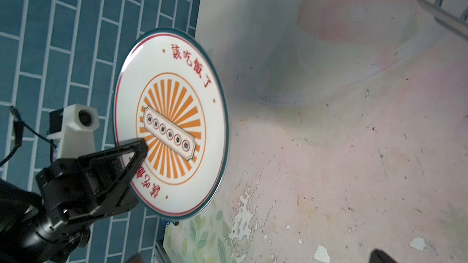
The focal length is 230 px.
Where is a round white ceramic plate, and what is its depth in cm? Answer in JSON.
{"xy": [169, 98], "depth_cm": 22.5}
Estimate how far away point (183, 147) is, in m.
0.220
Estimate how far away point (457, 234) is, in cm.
17.5
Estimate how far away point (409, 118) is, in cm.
20.8
